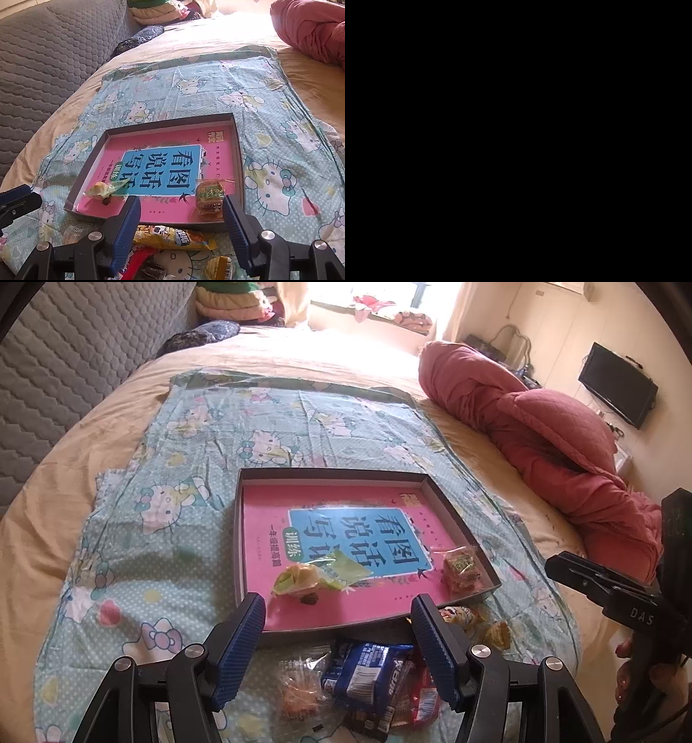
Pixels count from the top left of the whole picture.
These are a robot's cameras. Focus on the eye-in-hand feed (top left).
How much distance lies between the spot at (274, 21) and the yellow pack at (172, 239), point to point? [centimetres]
85.6 cm.
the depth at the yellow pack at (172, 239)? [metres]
0.204 m.
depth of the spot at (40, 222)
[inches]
12.1 in.
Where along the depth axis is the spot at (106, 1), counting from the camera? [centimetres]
116.8 cm.
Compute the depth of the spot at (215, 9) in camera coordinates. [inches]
74.4 in.
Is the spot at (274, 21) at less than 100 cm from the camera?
Yes.
